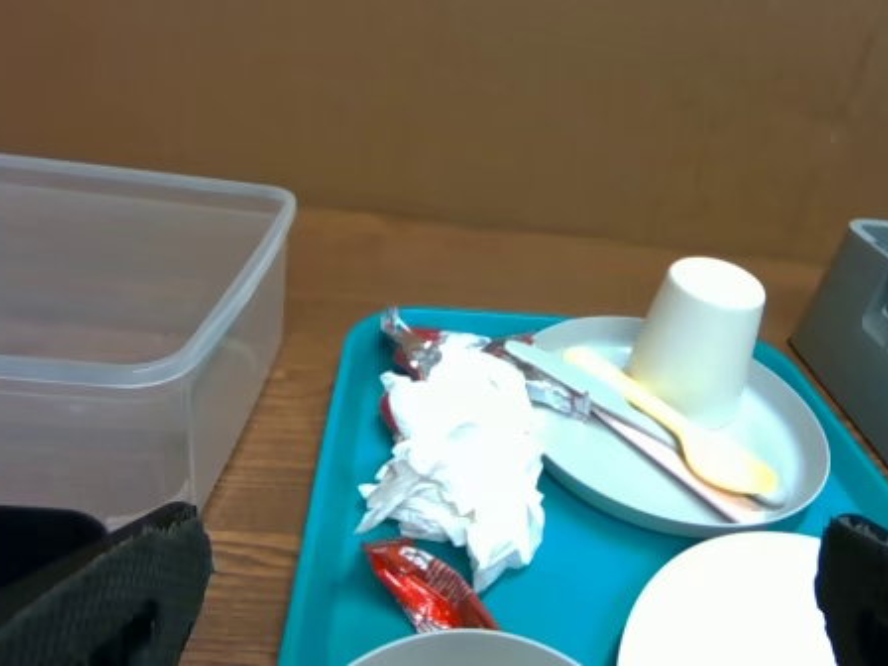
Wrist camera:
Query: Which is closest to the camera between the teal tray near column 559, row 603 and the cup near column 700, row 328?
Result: teal tray
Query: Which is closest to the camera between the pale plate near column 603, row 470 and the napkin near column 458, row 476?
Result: napkin
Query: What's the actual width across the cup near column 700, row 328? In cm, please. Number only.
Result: 6.4
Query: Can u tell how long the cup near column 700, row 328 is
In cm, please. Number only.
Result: 9.0
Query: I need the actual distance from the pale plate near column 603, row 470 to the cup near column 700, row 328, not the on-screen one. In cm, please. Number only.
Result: 9.8
